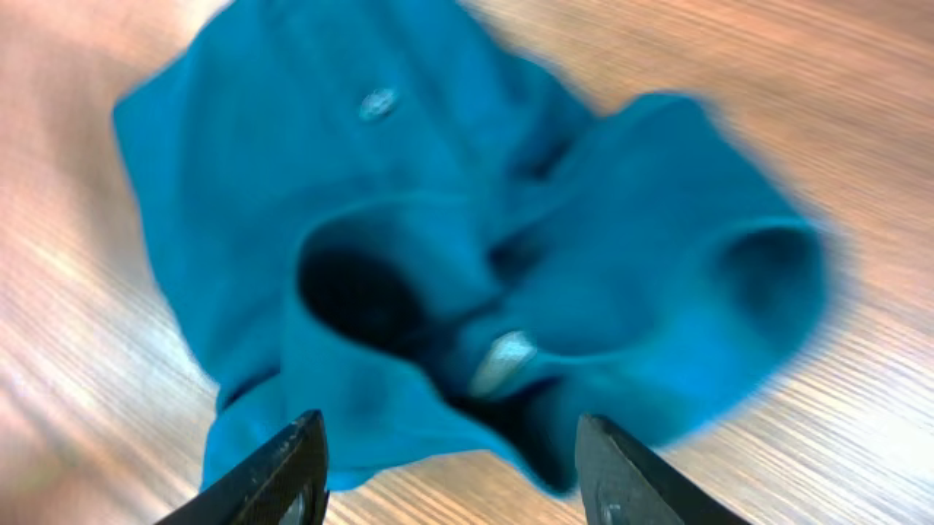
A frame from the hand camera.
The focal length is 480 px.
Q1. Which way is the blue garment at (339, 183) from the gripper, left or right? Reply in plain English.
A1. Relative to the end effector, the blue garment at (339, 183) falls on the left.

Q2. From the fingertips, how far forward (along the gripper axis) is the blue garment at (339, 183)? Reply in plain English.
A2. Moving straight along its axis, the tool tip reaches the level of the blue garment at (339, 183) after 13.1 centimeters.

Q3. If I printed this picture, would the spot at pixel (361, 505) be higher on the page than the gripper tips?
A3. No.

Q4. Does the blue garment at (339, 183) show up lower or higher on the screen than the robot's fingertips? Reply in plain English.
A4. In the picture, the blue garment at (339, 183) appears higher than the robot's fingertips.

